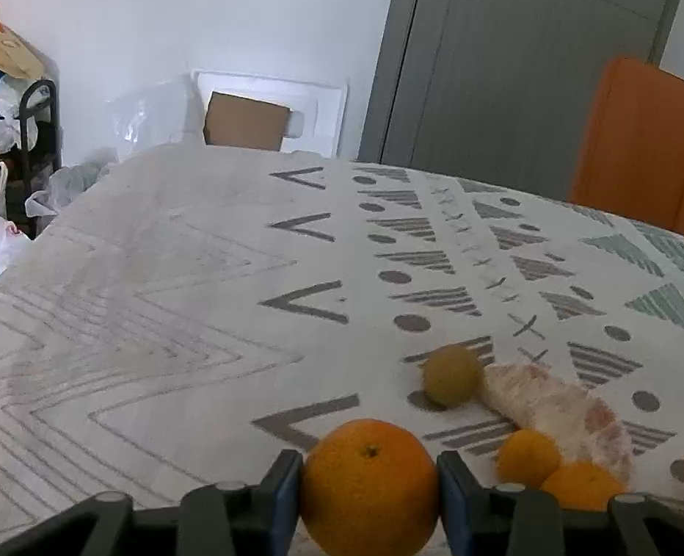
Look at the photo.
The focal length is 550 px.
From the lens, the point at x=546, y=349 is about 27 centimetres away.
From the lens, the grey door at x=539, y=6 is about 141 centimetres away.
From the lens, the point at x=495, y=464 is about 20 centimetres away.
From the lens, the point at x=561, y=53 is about 148 centimetres away.
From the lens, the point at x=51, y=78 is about 150 centimetres away.
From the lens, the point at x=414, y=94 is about 156 centimetres away.
